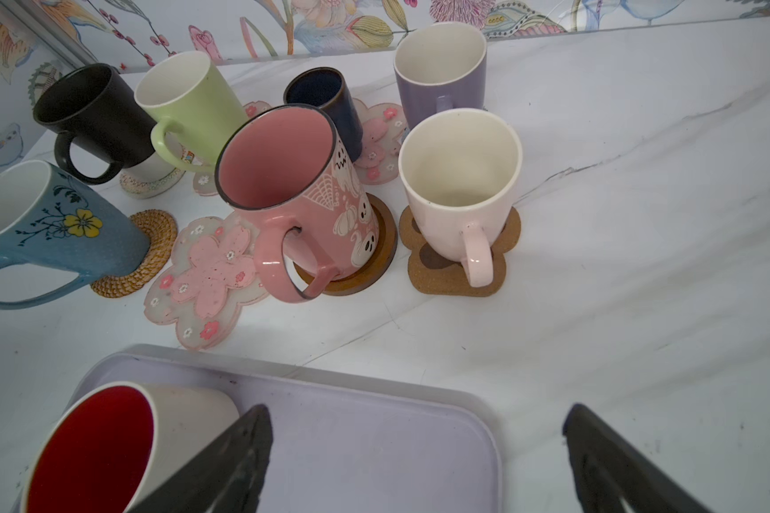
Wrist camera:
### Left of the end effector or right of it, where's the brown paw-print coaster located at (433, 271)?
right

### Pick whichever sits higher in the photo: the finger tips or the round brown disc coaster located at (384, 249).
the round brown disc coaster located at (384, 249)

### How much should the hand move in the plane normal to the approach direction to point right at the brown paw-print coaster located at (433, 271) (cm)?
right by 2.1 cm / down by 5.3 cm

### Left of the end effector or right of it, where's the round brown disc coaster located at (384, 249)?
left

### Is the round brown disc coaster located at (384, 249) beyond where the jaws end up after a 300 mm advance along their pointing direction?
no

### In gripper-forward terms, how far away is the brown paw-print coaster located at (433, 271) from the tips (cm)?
17.8 cm

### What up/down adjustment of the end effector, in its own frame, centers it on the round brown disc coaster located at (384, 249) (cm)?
down by 4.1 cm

